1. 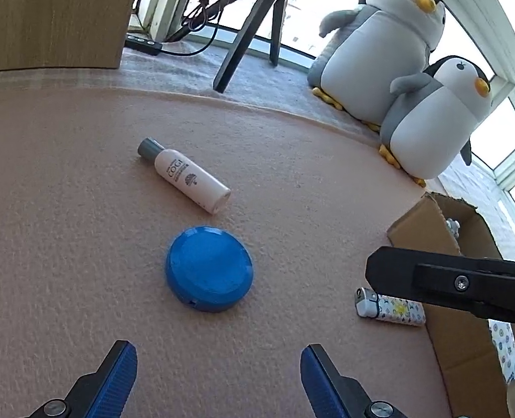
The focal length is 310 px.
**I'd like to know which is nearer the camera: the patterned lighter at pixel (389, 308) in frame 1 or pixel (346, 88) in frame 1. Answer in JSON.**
{"answer": "patterned lighter at pixel (389, 308) in frame 1"}

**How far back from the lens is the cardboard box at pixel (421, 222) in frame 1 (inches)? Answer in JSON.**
{"answer_in": 10.2}

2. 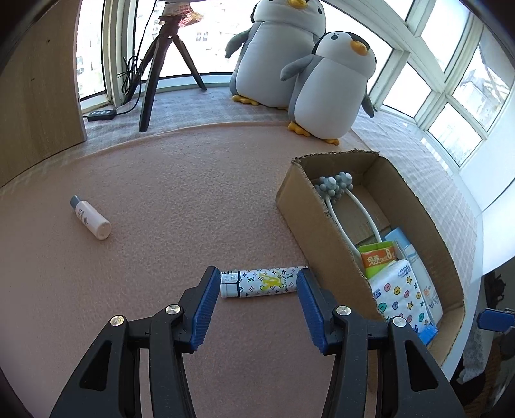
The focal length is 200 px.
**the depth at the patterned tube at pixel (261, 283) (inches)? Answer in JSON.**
{"answer_in": 6.3}

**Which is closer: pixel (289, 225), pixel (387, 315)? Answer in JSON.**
{"answer": "pixel (387, 315)"}

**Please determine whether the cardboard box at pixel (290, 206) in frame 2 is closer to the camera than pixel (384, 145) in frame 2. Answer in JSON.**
{"answer": true}

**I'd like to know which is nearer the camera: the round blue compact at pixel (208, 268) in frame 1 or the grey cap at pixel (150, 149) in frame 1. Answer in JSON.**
{"answer": "round blue compact"}

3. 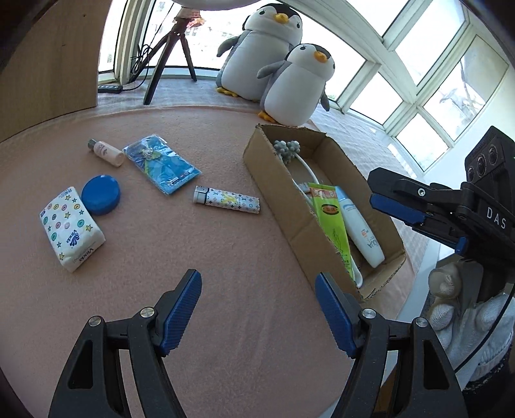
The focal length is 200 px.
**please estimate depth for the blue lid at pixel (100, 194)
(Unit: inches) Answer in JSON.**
{"answer_in": 6.4}

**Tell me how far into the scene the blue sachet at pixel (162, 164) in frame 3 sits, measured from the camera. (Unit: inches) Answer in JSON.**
{"answer_in": 8.9}

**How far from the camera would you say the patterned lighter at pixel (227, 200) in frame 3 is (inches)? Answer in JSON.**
{"answer_in": 9.1}

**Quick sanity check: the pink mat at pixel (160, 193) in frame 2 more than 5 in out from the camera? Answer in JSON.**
{"answer": true}

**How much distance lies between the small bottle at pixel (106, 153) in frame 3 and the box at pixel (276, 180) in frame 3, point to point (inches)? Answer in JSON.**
{"answer_in": 8.8}

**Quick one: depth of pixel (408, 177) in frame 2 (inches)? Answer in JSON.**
{"answer_in": 14.6}

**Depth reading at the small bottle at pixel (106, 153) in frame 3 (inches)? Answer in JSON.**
{"answer_in": 7.3}

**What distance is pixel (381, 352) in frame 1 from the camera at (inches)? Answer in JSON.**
{"answer_in": 7.9}

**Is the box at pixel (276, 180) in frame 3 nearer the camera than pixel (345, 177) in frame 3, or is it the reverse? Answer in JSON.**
{"answer": "box at pixel (276, 180) in frame 3"}

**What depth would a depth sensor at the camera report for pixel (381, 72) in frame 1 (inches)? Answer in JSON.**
{"answer_in": 16.1}

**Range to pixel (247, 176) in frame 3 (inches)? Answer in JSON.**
{"answer_in": 11.1}

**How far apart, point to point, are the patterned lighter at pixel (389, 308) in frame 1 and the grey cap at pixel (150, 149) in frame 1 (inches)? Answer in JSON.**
{"answer_in": 8.4}

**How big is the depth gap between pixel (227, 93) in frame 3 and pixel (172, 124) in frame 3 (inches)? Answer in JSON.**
{"answer_in": 5.3}

